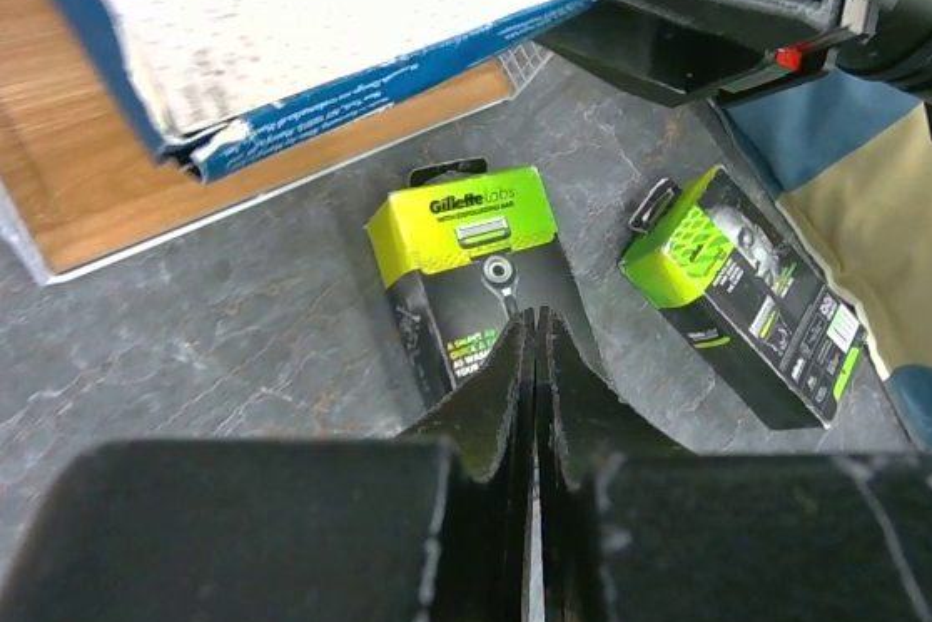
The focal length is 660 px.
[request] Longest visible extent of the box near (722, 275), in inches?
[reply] 8.0 in.
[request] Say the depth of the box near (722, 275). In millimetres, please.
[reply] 452 mm.
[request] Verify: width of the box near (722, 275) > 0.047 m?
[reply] Yes.
